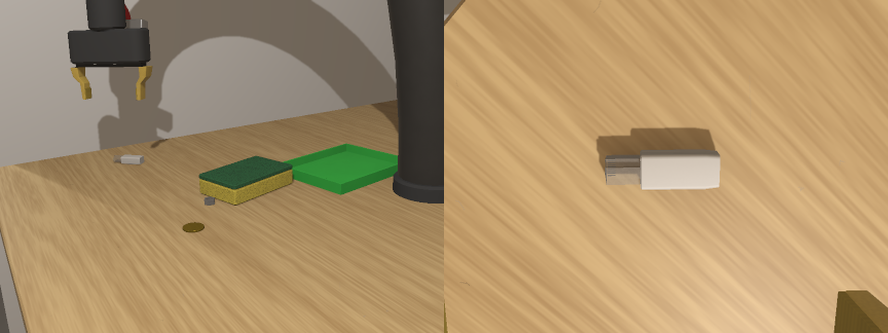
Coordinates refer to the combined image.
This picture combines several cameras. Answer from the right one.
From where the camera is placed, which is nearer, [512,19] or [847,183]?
[512,19]

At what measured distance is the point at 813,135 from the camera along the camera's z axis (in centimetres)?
20.0

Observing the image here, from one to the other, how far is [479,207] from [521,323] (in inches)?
2.47

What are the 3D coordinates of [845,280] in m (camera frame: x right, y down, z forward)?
(0.087, 0.055, 0.220)

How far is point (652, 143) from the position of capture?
0.644 feet

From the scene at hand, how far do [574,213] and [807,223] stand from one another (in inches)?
4.26

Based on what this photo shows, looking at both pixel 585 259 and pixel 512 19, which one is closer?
pixel 512 19

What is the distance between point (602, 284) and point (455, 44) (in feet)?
0.414

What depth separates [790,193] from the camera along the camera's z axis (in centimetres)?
20.6

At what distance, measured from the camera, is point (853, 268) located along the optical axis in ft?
0.717

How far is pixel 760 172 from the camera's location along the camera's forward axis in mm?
203

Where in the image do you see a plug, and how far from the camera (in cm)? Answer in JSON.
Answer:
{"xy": [665, 169], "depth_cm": 18.8}

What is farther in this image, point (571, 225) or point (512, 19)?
point (571, 225)

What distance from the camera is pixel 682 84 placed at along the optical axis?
0.190 m

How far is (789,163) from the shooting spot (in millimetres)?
202

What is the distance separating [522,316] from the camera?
0.708 feet

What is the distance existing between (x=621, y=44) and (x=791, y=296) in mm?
144

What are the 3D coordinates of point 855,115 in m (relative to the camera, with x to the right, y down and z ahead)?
(0.083, -0.022, 0.198)
